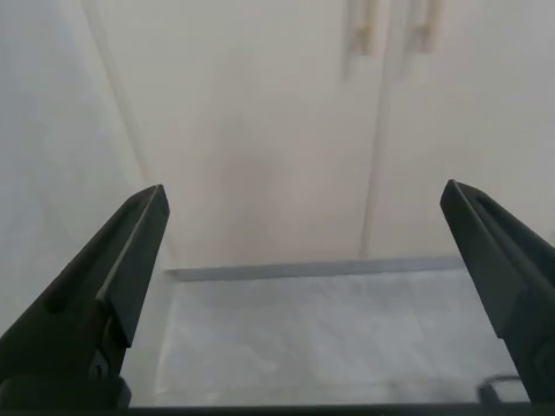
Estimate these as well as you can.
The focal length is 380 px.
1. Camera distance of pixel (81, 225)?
The camera is separated from pixel (81, 225) by 20.0 inches.
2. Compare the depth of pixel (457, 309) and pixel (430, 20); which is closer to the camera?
Comparing pixel (457, 309) and pixel (430, 20), the smaller distance from the camera belongs to pixel (430, 20).
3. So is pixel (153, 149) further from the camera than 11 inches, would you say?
yes
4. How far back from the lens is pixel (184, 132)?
Pixel (184, 132) has a depth from the camera of 23.4 inches.
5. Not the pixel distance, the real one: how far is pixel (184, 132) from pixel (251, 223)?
Between pixel (184, 132) and pixel (251, 223), the distance is 8.8 inches.
